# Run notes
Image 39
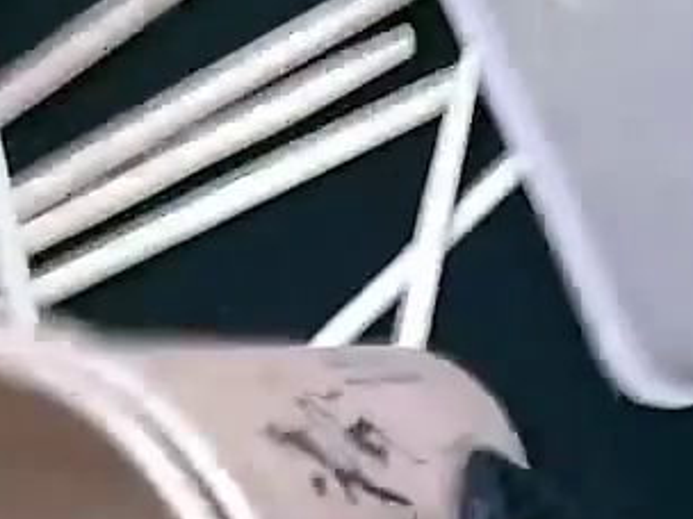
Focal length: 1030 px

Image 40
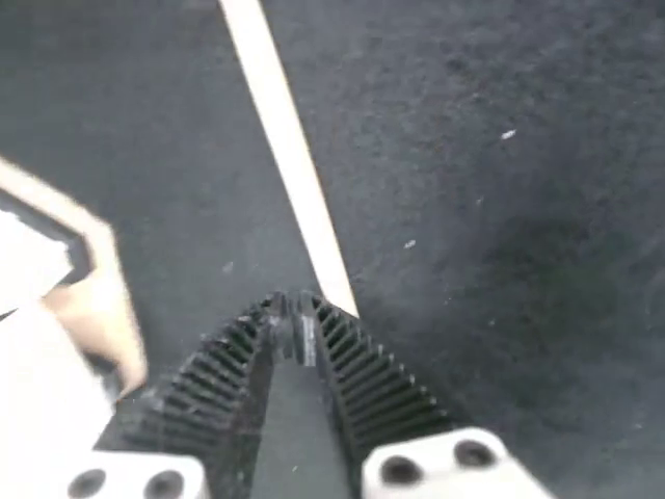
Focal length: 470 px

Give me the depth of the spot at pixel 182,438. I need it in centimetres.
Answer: 8.4 centimeters.
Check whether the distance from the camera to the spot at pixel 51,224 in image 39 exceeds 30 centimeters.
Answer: No.
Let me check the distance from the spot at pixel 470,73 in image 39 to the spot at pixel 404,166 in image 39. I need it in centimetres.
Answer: 2.5 centimeters.
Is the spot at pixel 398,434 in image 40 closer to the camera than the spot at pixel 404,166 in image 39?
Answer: Yes.
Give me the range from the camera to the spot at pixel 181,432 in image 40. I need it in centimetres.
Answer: 8.6 centimeters.
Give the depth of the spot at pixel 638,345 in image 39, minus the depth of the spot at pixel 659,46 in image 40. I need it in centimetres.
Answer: 10.8 centimeters.
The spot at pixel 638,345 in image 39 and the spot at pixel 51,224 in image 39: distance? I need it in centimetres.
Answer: 12.3 centimeters.
